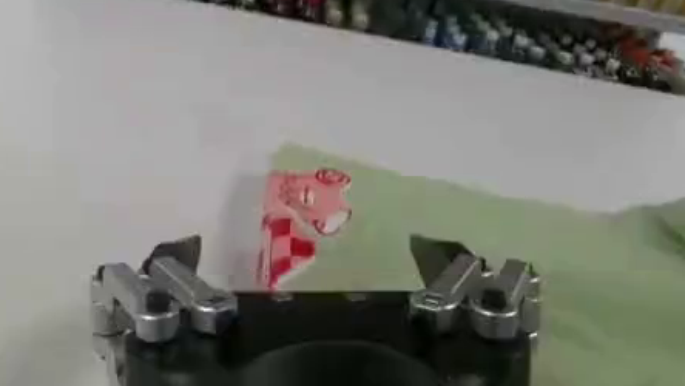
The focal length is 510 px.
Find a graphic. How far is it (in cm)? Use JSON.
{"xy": [296, 227], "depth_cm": 28.2}
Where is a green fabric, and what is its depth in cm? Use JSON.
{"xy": [588, 277], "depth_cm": 29.2}
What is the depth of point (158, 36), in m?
0.453
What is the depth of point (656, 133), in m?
0.492
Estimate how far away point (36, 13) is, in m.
0.444
